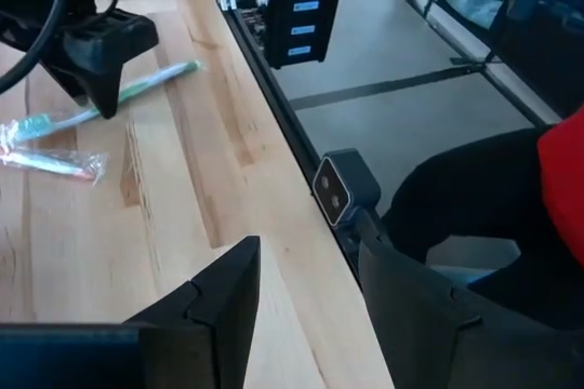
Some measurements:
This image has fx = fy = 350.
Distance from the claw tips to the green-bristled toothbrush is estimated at 12 inches.
